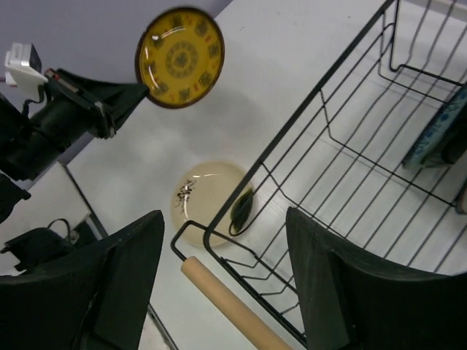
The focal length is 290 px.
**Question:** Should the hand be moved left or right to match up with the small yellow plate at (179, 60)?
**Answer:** left

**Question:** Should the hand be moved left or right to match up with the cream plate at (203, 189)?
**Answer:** left

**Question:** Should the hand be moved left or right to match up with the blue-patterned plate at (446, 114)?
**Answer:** right

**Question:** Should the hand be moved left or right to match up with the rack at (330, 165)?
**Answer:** right

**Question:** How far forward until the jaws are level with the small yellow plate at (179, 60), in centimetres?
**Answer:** 33.1 cm

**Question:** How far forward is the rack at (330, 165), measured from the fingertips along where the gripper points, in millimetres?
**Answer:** 223 mm

